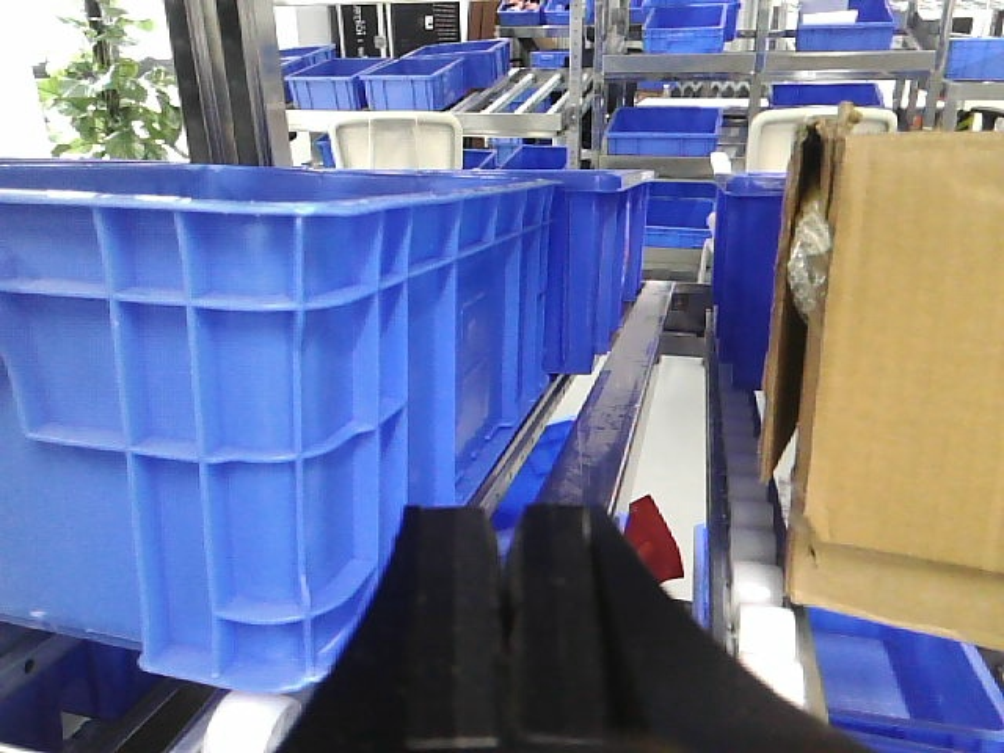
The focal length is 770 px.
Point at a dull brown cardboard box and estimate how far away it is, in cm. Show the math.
Position in the image: (910, 361)
Edges: (882, 134), (882, 622)
Span in the image = 622 - 134 = 488 px
Real span ~ 18.8 cm
Distance = focal length * real span / span in the image = 770 * 18.8 / 488 = 29.7 cm
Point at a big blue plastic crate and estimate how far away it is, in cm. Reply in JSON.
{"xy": [269, 394], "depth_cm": 23.4}
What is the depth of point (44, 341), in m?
0.243
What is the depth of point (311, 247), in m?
0.224
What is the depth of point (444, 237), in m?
0.329
